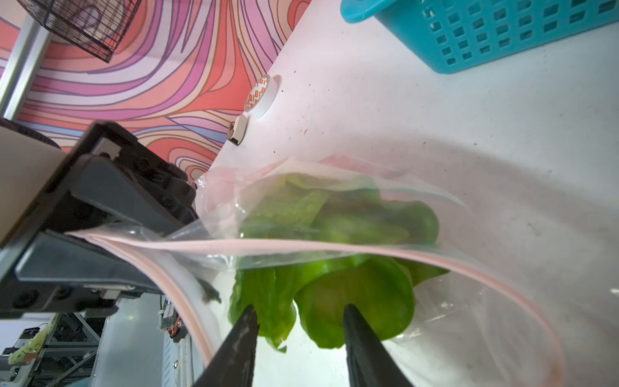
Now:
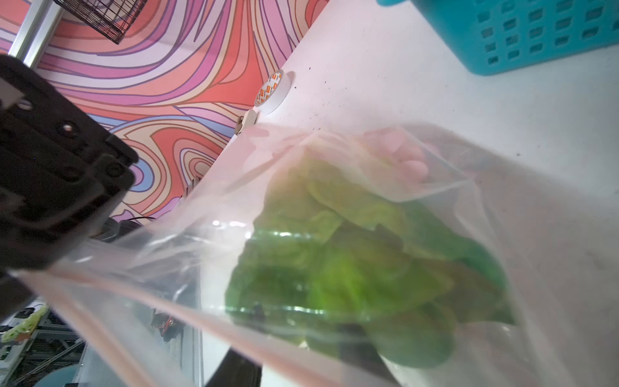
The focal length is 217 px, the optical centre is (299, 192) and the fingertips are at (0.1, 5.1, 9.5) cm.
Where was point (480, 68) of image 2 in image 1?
[442, 68]
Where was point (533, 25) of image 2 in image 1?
[478, 32]
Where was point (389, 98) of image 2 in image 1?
[367, 98]
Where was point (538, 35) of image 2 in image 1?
[484, 39]
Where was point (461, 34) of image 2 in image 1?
[420, 41]
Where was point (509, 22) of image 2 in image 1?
[458, 29]
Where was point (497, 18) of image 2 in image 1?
[447, 27]
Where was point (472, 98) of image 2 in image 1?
[437, 95]
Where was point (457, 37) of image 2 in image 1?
[417, 44]
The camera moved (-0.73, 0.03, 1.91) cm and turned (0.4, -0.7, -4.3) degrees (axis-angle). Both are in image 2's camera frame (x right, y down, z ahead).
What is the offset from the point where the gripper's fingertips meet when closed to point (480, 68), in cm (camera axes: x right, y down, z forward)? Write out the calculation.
Match in image 1: (442, 68)
Lens distortion: small
Corrected for the turn = (442, 68) rotated by (-0.4, 0.7, 4.3) degrees = (454, 80)
Parallax in x = 454 - 480 = -26 px
Pixels from centre = 454 - 299 = 155 px
Depth = (focal length * move right - pixels from centre * move ahead) / parallax = (217 * (-0.73) - 155 * 1.91) / (-26) = (-158.41 - 296.05) / (-26) = -454.46 / (-26) = 17.5 cm
Right of the camera ≈ 14.8 cm
Down from the camera ≈ -9.4 cm
From the fingertips = (right, down, depth) - fingertips = (14.8, -9.4, 17.5) - (0.1, 5.1, 9.5) = (14.7, -14.5, 8.0) cm
Would closing now pinch that exact spot? no
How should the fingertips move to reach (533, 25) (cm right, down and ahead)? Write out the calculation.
Match in image 1: (478, 32)
Lens distortion: small
Corrected for the turn = (478, 32) rotated by (-0.4, 0.7, 4.3) degrees = (493, 47)
Parallax in x = 493 - 533 = -40 px
Pixels from centre = 493 - 299 = 194 px
Depth = (focal length * move right - pixels from centre * move ahead) / parallax = (217 * (-0.73) - 194 * 1.91) / (-40) = (-158.41 - 370.54) / (-40) = -528.95 / (-40) = 13.2 cm
Right of the camera ≈ 14.3 cm
Down from the camera ≈ -9.5 cm
From the fingertips = (right, down, depth) - fingertips = (14.3, -9.5, 13.2) - (0.1, 5.1, 9.5) = (14.2, -14.6, 3.7) cm
Would closing now pinch that exact spot? no
